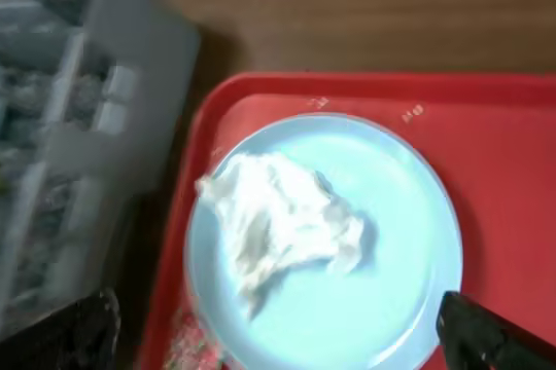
How far is the red tray @ (509, 133) beyond where the jaws currently end, along the gripper axis?
Answer:
About 0.126m, forward only.
How far is the white napkin @ (291, 226) beyond where the jaws currently end, along the gripper axis?
Answer:
About 0.141m, forward only.
How far is the pale blue plate @ (350, 322) beyond where the jaws currently end, along the gripper axis?
Answer:
About 0.091m, forward only.
